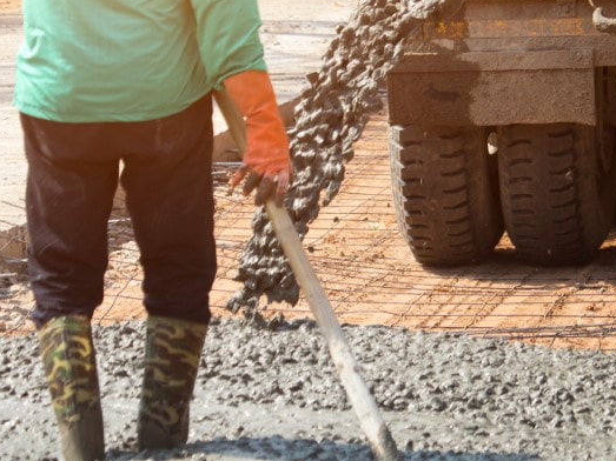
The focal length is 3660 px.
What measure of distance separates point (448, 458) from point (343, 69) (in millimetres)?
3799

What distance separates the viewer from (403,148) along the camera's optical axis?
13634 mm

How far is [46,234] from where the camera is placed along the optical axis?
28.5ft

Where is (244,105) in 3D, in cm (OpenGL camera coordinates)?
(-15, 29, -837)

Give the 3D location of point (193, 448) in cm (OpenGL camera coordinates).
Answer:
(-28, -53, -890)

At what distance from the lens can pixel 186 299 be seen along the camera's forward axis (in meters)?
8.90

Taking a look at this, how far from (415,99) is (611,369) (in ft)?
10.4

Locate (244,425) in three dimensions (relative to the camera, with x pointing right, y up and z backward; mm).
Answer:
(-162, -496, -9309)

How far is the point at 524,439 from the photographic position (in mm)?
8946

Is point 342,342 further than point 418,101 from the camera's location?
No

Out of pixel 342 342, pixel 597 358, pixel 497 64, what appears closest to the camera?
pixel 342 342

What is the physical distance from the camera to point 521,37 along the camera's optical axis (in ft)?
43.0

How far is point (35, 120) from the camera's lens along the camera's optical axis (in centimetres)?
862

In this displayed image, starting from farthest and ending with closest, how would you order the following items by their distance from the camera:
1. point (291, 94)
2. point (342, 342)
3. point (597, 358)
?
1. point (291, 94)
2. point (597, 358)
3. point (342, 342)

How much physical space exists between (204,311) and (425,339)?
6.52ft

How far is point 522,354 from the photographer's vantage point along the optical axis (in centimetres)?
1058

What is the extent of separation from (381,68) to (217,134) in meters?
5.59

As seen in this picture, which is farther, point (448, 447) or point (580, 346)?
point (580, 346)

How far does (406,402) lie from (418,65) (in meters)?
3.76

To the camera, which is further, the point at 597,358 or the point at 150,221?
the point at 597,358

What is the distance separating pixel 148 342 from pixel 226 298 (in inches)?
164

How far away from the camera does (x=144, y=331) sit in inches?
443

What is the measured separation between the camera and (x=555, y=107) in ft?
42.6
